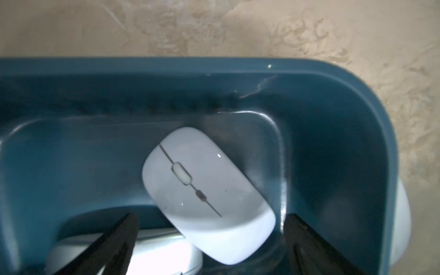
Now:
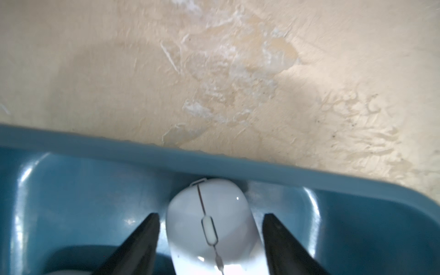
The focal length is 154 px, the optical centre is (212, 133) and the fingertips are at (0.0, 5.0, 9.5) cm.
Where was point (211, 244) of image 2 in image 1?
[187, 184]
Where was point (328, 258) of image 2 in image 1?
[299, 178]
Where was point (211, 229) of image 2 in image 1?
[182, 172]
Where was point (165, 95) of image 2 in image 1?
[118, 55]
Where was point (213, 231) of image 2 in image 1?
[185, 172]
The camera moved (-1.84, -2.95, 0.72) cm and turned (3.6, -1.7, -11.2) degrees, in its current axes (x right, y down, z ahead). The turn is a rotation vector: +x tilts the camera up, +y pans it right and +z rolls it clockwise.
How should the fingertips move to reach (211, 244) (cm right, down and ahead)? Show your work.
Match in image 1: (187, 184)
Lens distortion: small
Corrected for the turn = (187, 184) rotated by (-3.6, 1.7, 11.2) degrees = (181, 189)
Parallax in y = 189 - 244 = -55 px
Pixels from centre = 189 - 133 = 56 px
Depth = (focal length × move down - pixels from centre × move ahead) / parallax = (154 × (-2.95) - 56 × 0.72) / (-55) = (-454.3 - 40.32) / (-55) = -494.62 / (-55) = 9.0 cm
Right of the camera ≈ -0.1 cm
Down from the camera ≈ 6.1 cm
From the fingertips = (right, down, depth) - fingertips = (-0.1, 6.1, 9.0) - (0.0, 5.0, 9.5) = (-0.1, 1.1, -0.5) cm
Between the fingers? yes
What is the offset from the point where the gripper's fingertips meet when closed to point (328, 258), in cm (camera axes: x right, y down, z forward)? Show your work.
Match in image 1: (299, 178)
Lens distortion: small, but non-square pixels can throw off triangulation
Depth ≈ 10.9 cm
Right of the camera ≈ 8.2 cm
Down from the camera ≈ 8.3 cm
From the fingertips = (right, down, depth) - fingertips = (8.2, 8.3, 10.9) - (0.0, 5.0, 9.5) = (8.2, 3.3, 1.4) cm
Between the fingers? no
